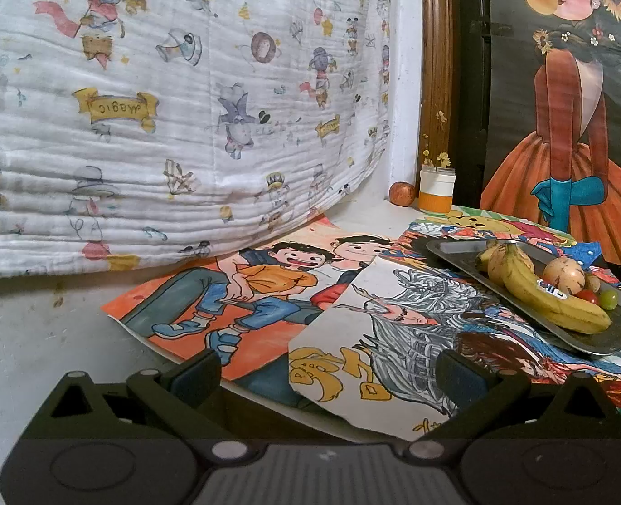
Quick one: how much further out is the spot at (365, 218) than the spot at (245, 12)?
357 millimeters.
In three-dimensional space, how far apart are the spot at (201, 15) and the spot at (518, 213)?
988 millimeters.
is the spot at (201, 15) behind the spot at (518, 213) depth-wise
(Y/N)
N.
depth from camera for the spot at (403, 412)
151 millimeters.
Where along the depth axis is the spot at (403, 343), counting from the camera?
223 millimeters.
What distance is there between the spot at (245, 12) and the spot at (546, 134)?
926 millimeters.
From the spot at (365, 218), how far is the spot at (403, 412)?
495 millimeters.
